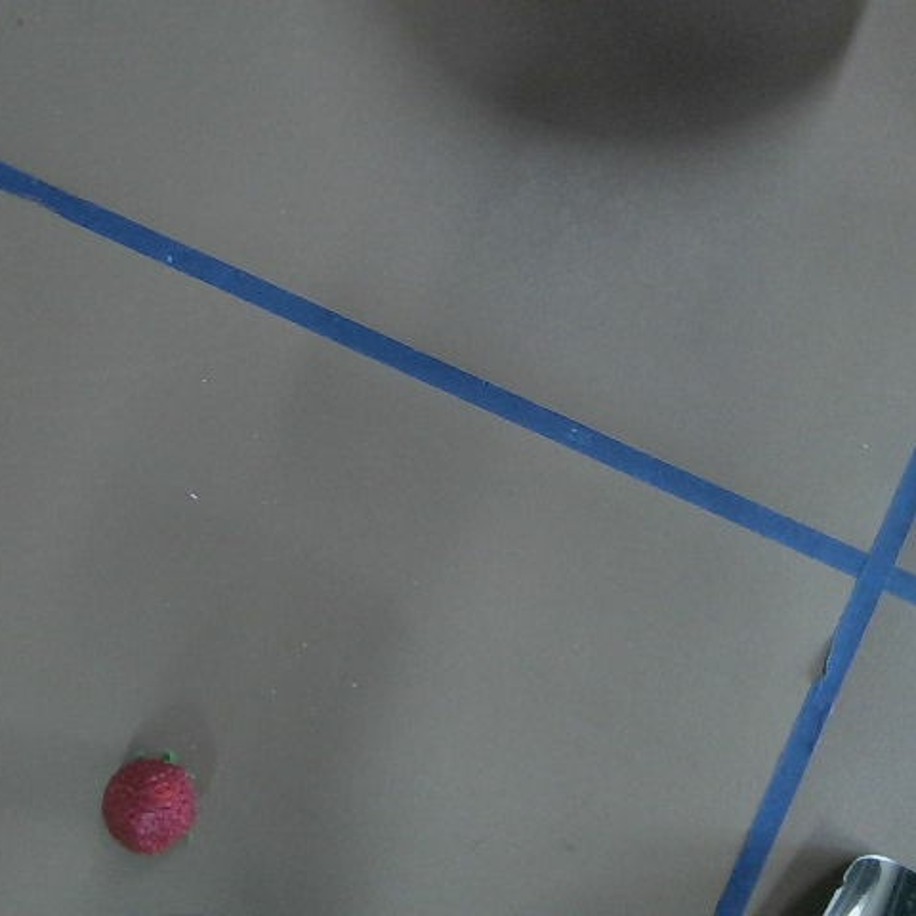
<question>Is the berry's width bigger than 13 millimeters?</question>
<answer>yes</answer>
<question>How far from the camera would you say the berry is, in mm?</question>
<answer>293 millimeters</answer>
